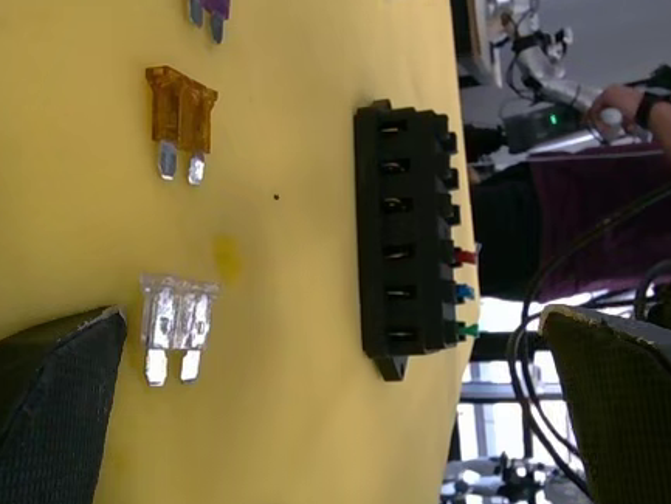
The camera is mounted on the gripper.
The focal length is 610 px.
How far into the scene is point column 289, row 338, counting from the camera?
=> 161 millimetres
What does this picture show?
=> It shows a gripper's view of a few blade fuses and a black slotted block on a yellow tabletop.
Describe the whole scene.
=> Small blade fuses lie in a column on a yellow surface, beside a black block with a row of slots. Dark gripper fingers show at the left and right edges. In the blurry background there are cables, a person's arm and dark red clothing.
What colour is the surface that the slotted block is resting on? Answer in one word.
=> Yellow
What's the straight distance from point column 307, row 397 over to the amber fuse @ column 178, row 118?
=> 88 millimetres
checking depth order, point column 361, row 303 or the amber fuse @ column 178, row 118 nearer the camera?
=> the amber fuse @ column 178, row 118
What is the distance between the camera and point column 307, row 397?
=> 169 millimetres
